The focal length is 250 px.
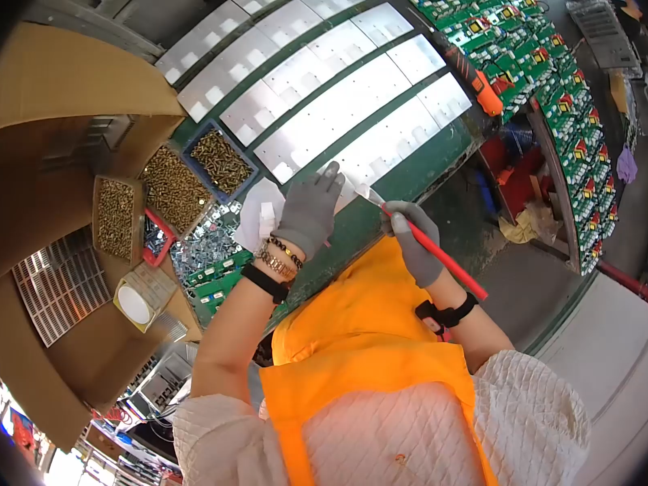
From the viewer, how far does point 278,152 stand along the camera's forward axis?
0.426 meters

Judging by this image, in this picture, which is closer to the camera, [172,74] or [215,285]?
[172,74]

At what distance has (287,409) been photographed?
19.2 centimetres

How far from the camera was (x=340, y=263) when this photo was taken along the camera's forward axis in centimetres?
52.6

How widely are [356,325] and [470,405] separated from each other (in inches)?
9.58

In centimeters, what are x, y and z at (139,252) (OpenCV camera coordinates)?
(-39.2, 2.4, 42.2)

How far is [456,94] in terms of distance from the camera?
387 mm

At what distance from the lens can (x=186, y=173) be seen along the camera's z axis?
42.6cm

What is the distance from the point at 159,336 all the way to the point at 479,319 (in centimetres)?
77.5

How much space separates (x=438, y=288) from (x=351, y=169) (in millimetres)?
259

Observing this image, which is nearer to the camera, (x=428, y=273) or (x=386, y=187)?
(x=428, y=273)

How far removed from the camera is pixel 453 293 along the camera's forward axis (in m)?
0.357

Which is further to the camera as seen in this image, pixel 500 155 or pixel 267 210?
pixel 500 155

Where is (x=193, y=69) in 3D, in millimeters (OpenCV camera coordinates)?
(-270, -346, 361)

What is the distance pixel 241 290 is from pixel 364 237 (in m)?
0.283

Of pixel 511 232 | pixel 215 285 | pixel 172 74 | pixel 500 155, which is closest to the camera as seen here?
pixel 172 74

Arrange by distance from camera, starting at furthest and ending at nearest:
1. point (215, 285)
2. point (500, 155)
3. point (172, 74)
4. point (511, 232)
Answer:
point (511, 232), point (500, 155), point (215, 285), point (172, 74)

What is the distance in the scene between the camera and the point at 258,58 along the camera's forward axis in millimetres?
361

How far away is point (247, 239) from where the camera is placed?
438 mm

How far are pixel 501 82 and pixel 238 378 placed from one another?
2.519 feet

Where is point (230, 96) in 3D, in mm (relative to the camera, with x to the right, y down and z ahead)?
(-179, -273, 387)

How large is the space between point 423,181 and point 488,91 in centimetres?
26.8

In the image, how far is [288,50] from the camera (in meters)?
0.374
